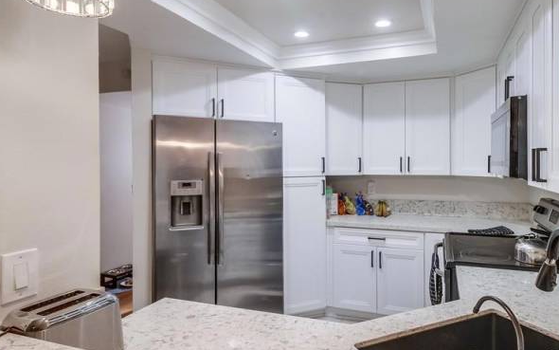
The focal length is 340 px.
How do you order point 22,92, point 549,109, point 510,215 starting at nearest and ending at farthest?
point 22,92, point 549,109, point 510,215

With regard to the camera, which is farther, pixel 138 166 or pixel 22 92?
pixel 138 166

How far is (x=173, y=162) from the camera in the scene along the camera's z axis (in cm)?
258

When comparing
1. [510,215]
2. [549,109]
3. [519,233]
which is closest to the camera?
[549,109]

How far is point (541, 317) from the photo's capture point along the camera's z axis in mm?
1151

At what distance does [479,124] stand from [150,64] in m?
2.75

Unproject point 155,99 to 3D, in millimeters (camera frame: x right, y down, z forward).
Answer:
(-912, -572, 2614)

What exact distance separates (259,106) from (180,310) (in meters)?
2.06

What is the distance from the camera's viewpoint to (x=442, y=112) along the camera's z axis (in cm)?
307

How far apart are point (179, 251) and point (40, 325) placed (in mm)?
1832

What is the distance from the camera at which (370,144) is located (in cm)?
340

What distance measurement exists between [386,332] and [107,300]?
0.81 m

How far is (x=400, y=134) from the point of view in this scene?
3276 mm

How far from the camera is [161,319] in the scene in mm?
1179

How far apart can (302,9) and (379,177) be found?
2047 millimetres

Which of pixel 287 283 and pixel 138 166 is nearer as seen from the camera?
pixel 138 166

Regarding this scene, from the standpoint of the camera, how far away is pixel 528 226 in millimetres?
2786

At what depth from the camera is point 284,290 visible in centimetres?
310

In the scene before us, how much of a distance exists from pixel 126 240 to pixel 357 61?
11.7 ft

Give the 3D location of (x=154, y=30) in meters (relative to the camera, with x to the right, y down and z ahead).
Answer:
(-0.77, -0.91, 2.19)

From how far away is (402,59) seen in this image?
2.66 metres

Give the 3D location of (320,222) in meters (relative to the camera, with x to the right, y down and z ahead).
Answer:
(0.41, 0.45, 3.23)
